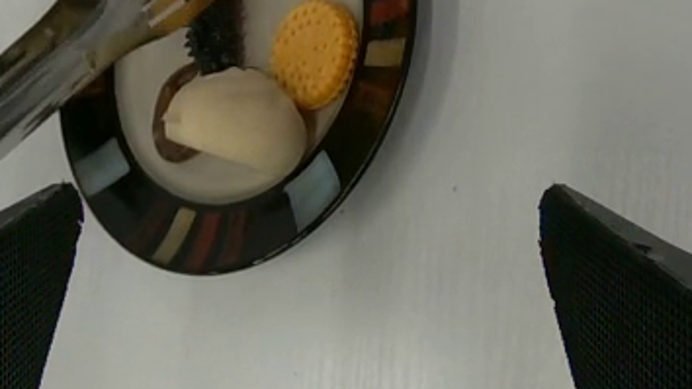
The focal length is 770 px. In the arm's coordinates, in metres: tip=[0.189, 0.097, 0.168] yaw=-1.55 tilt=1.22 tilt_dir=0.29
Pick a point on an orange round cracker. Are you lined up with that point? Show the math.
Orange round cracker: pixel (315, 38)
Going straight down, the gripper lands at: (565, 239)
Error right in the image ~ -0.094 m
Error up in the image ~ 0.088 m
Image right, in the arm's axes = (cos(yaw), sin(yaw)) = (cos(-1.55), sin(-1.55)) = (0.021, -1.000)
Image up, in the arm's axes = (-sin(yaw), cos(yaw)) = (1.000, 0.021)
Move = error right * image right + error up * image up = -0.094 * (0.021, -1.000) + 0.088 * (1.000, 0.021) = (0.086, 0.096) m
New position = tip + move = (0.189, 0.097) + (0.086, 0.096) = (0.275, 0.193) m
Distance to move = sqrt(0.086**2 + 0.096**2) = 0.129 m
Lined up (within 0.02 m)? 0.129 >= 0.02, so no
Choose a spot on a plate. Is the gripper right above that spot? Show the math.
Plate: pixel (202, 214)
Going straight down, the gripper lands at: (565, 239)
Error right in the image ~ -0.166 m
Error up in the image ~ 0.016 m
Image right, in the arm's axes = (cos(yaw), sin(yaw)) = (cos(-1.55), sin(-1.55)) = (0.021, -1.000)
Image up, in the arm's axes = (-sin(yaw), cos(yaw)) = (1.000, 0.021)
Move = error right * image right + error up * image up = -0.166 * (0.021, -1.000) + 0.016 * (1.000, 0.021) = (0.013, 0.166) m
New position = tip + move = (0.189, 0.097) + (0.013, 0.166) = (0.202, 0.263) m
Distance to move = sqrt(0.013**2 + 0.166**2) = 0.167 m
Lined up (within 0.02 m)? 0.167 >= 0.02, so no
